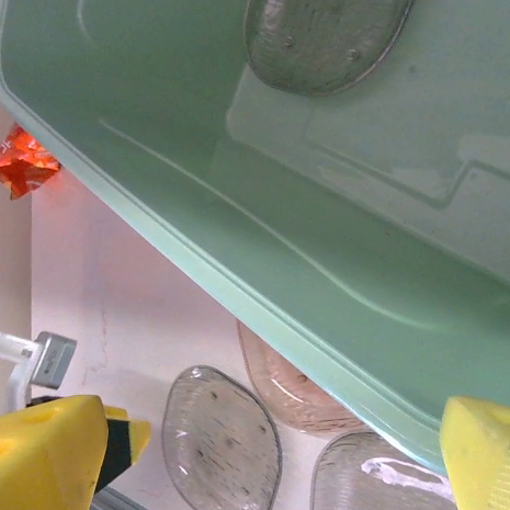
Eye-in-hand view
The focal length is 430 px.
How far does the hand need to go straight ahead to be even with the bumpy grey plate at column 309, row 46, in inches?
about 12.3 inches

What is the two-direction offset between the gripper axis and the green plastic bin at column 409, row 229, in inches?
3.7 inches to the right, 1.6 inches down

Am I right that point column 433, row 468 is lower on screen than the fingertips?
yes

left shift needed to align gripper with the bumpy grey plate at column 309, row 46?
no

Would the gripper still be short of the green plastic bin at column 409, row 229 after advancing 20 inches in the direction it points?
no

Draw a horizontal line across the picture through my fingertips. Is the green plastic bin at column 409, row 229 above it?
yes

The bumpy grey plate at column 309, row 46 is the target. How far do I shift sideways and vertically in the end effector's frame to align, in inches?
1.1 inches to the right, 2.9 inches up

